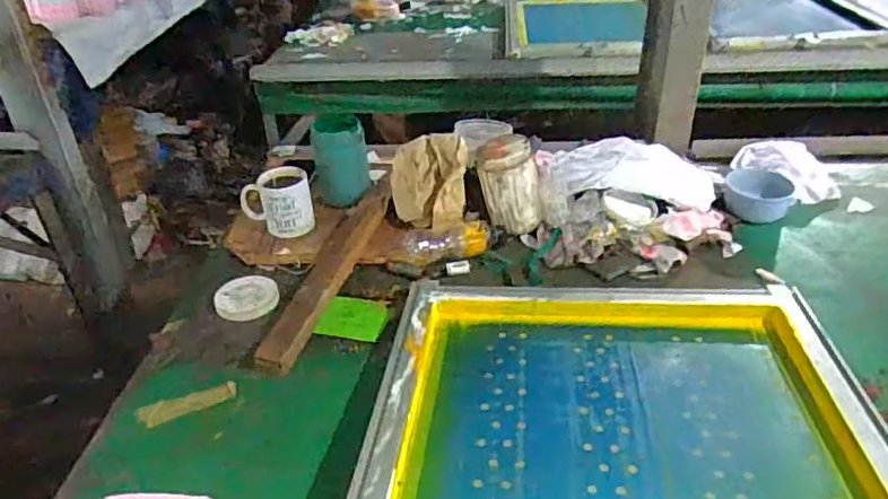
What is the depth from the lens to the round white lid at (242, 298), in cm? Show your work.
Edges: (212, 298), (279, 298)
True span across the line of sight ≈ 10.0 cm
Span in pixels = 279 − 212 = 67 px
Focal length ≈ 660 px
Depth = focal length × true span ÷ span in pixels = 660 × 10.0 ÷ 67 = 98.5 cm
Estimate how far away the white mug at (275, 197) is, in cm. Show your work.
Edges: (239, 202), (312, 202)
True span across the line of sight ≈ 12.4 cm
Span in pixels = 312 − 239 = 73 px
Depth = focal length × true span ÷ span in pixels = 660 × 12.4 ÷ 73 = 112.1 cm
